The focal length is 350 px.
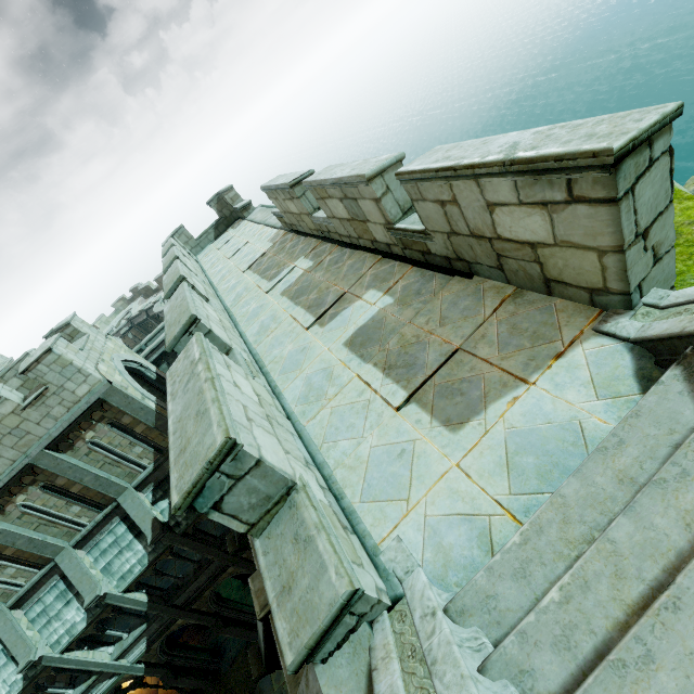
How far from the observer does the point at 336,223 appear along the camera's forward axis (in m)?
6.57

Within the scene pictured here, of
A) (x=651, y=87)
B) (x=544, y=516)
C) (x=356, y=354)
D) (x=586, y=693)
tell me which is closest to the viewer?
(x=586, y=693)

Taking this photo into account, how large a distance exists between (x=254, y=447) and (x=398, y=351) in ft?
6.73

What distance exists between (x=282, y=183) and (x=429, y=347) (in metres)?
5.49

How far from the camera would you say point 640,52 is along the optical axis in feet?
208

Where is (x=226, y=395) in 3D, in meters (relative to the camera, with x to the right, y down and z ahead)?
(-1.05, 0.42, 3.00)

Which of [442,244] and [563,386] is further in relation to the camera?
[442,244]

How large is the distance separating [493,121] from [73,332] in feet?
306

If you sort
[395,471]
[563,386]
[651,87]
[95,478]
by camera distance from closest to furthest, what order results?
[563,386]
[395,471]
[95,478]
[651,87]

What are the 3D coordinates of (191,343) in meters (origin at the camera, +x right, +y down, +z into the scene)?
(-1.81, -0.04, 4.04)

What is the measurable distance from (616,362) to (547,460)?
939mm

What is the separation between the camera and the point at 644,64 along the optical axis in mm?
61375

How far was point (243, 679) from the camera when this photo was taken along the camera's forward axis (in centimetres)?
1755

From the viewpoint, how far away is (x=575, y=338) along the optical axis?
292 centimetres

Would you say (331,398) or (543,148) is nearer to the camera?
(543,148)

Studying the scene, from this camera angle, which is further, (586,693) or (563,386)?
(563,386)

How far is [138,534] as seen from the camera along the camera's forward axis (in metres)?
14.2

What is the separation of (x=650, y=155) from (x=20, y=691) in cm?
2378

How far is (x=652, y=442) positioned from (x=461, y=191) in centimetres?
242

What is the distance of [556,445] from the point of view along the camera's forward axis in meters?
2.47

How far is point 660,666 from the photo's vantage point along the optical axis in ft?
4.04

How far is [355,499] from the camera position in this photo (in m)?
3.09

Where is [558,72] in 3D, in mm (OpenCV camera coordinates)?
(47386, -61444, 77562)
